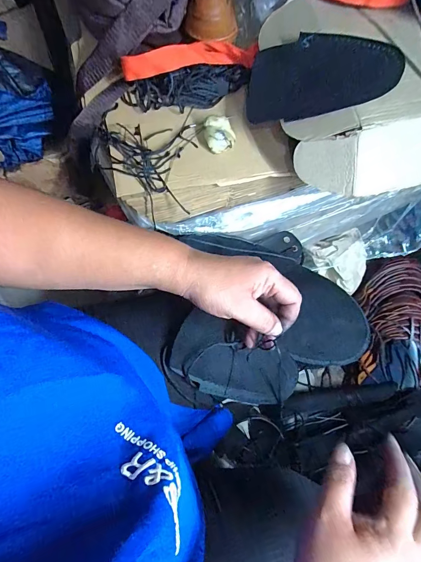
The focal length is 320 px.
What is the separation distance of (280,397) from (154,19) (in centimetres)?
45.8

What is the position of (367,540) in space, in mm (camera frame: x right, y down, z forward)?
(108, 179, 219)

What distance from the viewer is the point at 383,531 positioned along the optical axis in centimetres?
22.2

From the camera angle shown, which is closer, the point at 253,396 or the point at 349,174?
the point at 349,174

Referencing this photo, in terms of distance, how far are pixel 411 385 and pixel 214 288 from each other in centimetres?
65.0

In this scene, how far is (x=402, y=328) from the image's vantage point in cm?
68.3

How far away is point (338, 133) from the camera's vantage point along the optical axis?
0.32 m

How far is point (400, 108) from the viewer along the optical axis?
30.3 centimetres

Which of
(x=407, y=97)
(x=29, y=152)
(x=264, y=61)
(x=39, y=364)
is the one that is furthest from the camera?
(x=29, y=152)

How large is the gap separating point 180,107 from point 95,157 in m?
0.12

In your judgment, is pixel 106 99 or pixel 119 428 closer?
pixel 119 428

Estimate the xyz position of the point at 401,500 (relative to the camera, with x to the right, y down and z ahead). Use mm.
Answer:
(141, 162, 235)

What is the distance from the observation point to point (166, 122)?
0.39 meters

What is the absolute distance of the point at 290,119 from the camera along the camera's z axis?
337 mm

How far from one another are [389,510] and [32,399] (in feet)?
0.84

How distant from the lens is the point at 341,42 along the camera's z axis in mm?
328

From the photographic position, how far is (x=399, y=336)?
0.69 m

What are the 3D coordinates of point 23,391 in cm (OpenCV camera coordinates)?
(-10.0, 6.0, 17.1)

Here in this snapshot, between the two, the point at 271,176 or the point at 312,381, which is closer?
the point at 271,176

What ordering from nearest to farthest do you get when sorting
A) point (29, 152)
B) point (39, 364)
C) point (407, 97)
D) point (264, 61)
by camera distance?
point (39, 364)
point (407, 97)
point (264, 61)
point (29, 152)

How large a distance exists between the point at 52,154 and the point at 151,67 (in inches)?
8.60

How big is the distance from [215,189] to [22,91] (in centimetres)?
30.7

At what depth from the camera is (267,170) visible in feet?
1.26
